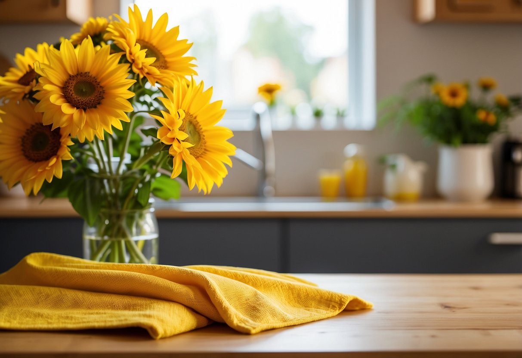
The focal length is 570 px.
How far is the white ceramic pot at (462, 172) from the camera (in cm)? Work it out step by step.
Edges: (465, 145), (465, 202)
Real size ≈ 25.4 cm
Size in the image = 202 - 145 = 57 px
Distance = focal length * real size / size in the image = 570 * 25.4 / 57 = 254.0 cm
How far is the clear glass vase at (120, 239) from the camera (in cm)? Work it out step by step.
Edges: (82, 235), (158, 235)
Real size ≈ 12.0 cm
Size in the image = 158 - 82 = 76 px
Distance = focal length * real size / size in the image = 570 * 12.0 / 76 = 90.0 cm
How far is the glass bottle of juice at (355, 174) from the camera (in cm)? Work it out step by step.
Edges: (355, 143), (355, 198)
Real size ≈ 26.3 cm
Size in the image = 198 - 143 = 55 px
Distance = focal length * real size / size in the image = 570 * 26.3 / 55 = 272.6 cm
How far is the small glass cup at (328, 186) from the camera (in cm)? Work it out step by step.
Edges: (330, 169), (330, 200)
Real size ≈ 14.7 cm
Size in the image = 200 - 169 = 31 px
Distance = focal length * real size / size in the image = 570 * 14.7 / 31 = 270.3 cm
